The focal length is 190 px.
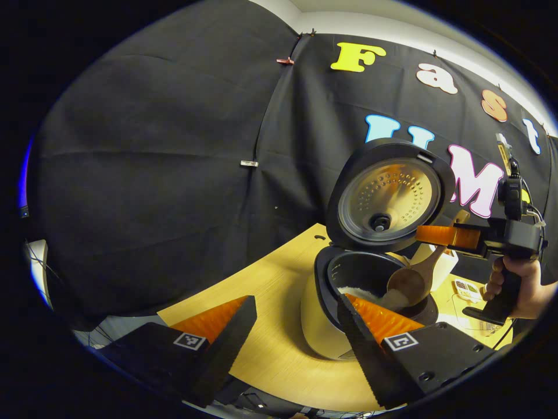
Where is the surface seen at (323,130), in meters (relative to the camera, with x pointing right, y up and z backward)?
(0.205, 0.437, -0.803)

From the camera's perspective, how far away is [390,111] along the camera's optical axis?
0.63 m

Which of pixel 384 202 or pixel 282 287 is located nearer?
pixel 384 202

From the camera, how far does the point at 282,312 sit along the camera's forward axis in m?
0.34

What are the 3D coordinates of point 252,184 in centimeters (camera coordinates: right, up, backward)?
(-14.2, 15.2, -97.3)

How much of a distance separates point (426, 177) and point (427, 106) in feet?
2.33

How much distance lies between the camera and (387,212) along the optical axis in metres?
0.31

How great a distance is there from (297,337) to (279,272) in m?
0.23

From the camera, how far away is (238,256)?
1.04 meters

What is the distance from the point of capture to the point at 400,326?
0.07 meters

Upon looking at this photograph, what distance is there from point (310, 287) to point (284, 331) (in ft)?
0.42

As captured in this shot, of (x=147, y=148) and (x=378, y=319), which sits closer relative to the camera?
(x=378, y=319)

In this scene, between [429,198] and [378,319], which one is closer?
[378,319]

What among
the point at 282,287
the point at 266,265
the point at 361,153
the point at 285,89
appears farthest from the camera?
the point at 285,89

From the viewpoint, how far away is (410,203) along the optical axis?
288mm

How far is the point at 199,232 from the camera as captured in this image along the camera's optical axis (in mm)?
787

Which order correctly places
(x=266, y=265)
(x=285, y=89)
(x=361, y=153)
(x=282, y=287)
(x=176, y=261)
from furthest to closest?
(x=285, y=89), (x=176, y=261), (x=266, y=265), (x=282, y=287), (x=361, y=153)

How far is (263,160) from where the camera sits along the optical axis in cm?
94.7

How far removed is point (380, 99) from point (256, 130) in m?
0.65

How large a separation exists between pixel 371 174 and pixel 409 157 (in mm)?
72

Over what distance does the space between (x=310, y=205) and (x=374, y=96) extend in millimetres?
719

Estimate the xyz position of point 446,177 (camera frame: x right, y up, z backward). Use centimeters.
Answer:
(28.0, 6.6, -21.3)

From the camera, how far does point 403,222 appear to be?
1.038 feet
